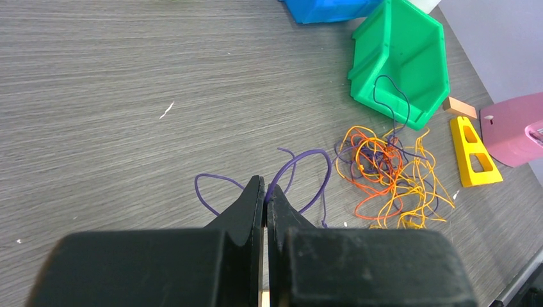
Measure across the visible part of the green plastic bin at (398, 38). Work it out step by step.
Actual size ~ 16.6 cm
Edge pixels: (353, 36), (449, 85)
Size in pixels = sqrt((449 - 353)**2 + (85 - 36)**2) = 108 px
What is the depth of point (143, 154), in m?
0.26
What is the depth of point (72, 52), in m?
0.27
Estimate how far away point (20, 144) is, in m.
0.23
